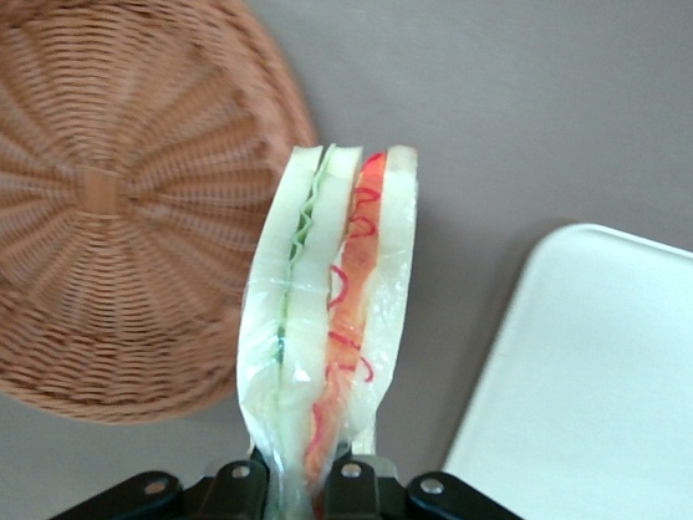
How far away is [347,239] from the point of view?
151mm

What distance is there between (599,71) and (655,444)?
0.259m

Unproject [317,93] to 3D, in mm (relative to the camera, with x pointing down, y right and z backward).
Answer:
(-103, -18, -302)

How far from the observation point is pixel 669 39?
279mm

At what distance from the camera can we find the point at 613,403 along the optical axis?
0.334m

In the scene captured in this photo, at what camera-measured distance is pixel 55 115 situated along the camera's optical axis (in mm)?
304

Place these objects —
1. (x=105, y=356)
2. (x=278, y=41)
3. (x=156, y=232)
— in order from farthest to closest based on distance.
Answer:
1. (x=105, y=356)
2. (x=156, y=232)
3. (x=278, y=41)

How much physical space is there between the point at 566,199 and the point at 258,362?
0.246m

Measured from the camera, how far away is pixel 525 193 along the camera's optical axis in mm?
306

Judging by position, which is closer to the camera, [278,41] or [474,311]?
[278,41]

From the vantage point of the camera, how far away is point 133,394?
316 millimetres

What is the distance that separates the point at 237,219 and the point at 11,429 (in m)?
0.272

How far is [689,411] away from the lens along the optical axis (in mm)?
330

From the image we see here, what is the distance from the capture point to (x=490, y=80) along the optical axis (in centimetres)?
29.2

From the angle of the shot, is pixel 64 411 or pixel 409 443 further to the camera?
pixel 409 443

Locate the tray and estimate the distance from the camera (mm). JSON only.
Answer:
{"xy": [617, 397], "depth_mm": 332}

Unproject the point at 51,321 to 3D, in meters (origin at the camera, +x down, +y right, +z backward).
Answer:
(0.044, -0.212, -0.344)

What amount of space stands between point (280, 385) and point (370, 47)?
23.2 cm
